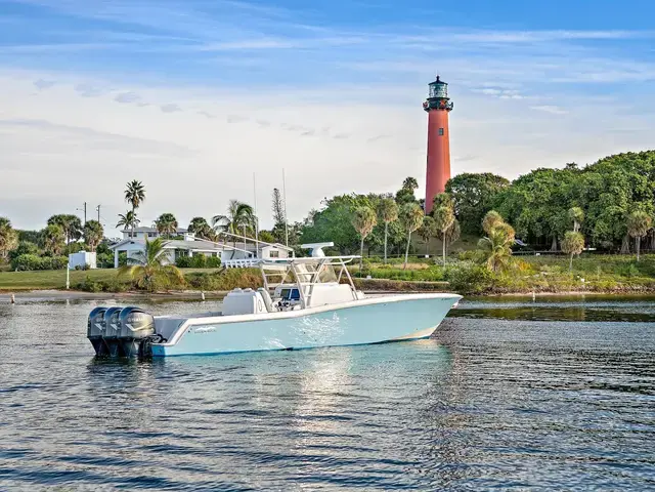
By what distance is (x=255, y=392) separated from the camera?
19016 millimetres

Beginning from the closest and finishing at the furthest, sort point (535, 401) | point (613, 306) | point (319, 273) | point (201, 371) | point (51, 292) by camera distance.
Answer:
point (535, 401), point (201, 371), point (319, 273), point (613, 306), point (51, 292)

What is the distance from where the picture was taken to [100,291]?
2712 inches

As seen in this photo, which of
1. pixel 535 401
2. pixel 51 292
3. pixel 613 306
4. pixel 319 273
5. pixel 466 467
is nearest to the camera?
pixel 466 467

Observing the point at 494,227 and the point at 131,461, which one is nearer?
the point at 131,461

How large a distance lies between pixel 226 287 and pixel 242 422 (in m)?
58.3

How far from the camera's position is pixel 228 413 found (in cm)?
1662

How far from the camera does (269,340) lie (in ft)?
83.3

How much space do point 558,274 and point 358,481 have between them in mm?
69949

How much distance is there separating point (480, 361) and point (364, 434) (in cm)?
1086

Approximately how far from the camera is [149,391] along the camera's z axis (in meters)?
19.3

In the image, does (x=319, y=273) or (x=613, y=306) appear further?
(x=613, y=306)

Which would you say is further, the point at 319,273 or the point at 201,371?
the point at 319,273

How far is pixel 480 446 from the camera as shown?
13.9 m

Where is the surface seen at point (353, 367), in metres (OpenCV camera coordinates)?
(0.74, 3.42, 23.02)

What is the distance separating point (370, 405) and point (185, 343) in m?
8.27

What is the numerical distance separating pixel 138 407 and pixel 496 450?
7.86 meters

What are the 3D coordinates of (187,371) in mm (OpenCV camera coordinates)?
(-3749, 3365, 21875)

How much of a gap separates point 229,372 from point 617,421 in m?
10.2

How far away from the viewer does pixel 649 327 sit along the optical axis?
37062 millimetres

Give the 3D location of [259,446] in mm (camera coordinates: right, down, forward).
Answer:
(-1166, 3427, 13961)

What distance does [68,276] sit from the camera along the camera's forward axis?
71438 millimetres

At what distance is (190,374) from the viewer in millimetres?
21375
